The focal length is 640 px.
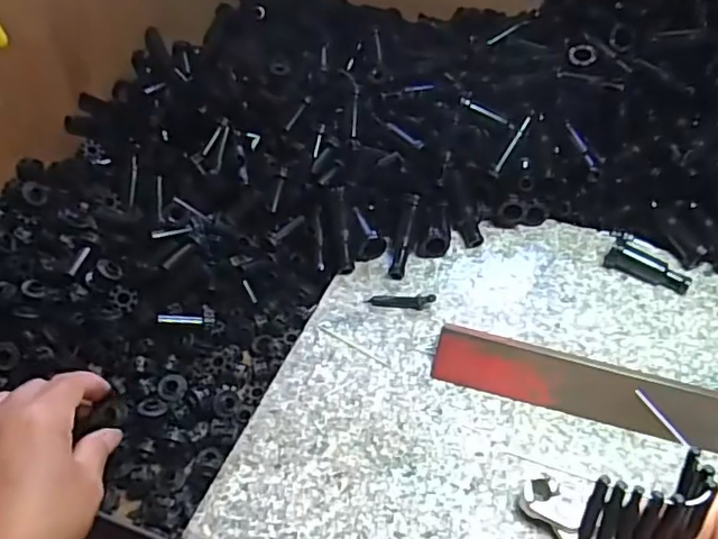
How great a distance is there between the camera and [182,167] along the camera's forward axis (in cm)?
57.9

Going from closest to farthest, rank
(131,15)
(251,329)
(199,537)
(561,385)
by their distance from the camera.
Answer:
1. (199,537)
2. (561,385)
3. (251,329)
4. (131,15)

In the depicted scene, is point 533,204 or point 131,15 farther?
point 131,15

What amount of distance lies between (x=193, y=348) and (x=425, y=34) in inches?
16.47

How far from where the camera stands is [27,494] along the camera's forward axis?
315 millimetres

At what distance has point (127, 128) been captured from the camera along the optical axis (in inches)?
22.82

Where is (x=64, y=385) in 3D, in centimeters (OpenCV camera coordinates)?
(-16.0, 6.4, 36.1)

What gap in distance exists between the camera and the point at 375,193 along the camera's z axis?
21.37 inches

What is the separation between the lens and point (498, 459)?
15.71 inches

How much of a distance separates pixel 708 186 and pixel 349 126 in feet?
1.019

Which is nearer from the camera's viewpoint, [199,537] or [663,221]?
[199,537]

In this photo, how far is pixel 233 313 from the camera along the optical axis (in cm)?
48.7

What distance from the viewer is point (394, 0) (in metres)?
0.739

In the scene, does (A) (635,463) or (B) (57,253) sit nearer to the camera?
(A) (635,463)

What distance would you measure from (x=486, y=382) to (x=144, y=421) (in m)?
0.227

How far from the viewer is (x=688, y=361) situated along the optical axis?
456 mm

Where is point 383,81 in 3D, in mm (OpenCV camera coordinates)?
(23, -166, 583)

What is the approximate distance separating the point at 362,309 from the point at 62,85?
0.306 meters

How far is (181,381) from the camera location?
0.447 meters

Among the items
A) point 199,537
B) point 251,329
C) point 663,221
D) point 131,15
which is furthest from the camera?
point 131,15

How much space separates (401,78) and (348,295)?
0.224m

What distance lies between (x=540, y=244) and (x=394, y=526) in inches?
10.86

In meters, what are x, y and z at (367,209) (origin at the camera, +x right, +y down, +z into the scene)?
(0.008, -0.048, 0.532)
